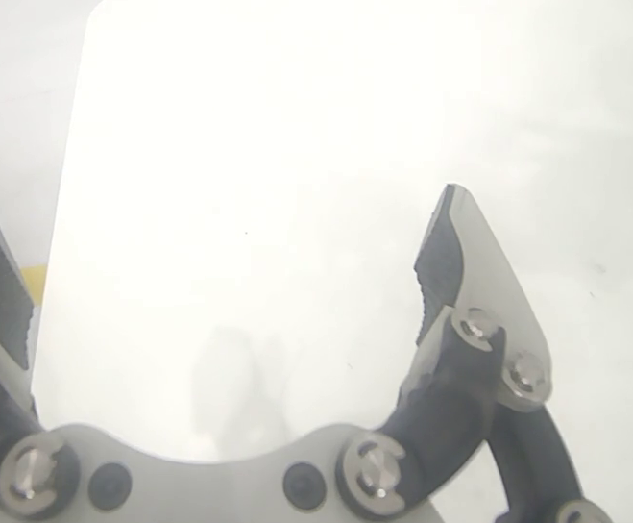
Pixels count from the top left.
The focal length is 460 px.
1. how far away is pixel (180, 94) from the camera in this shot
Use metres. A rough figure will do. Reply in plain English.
Pixel (180, 94) is at a depth of 0.33 m.
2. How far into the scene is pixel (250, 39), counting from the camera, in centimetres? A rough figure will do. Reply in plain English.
Pixel (250, 39) sits 35 cm from the camera.
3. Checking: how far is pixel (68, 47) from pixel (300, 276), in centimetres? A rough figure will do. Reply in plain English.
Pixel (68, 47) and pixel (300, 276) sit about 151 cm from each other.
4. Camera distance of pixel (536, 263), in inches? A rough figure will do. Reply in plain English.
The range from the camera to pixel (536, 263) is 10 in.
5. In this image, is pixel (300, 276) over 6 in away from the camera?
yes
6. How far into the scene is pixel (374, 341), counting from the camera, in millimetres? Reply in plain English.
The camera is separated from pixel (374, 341) by 251 mm.
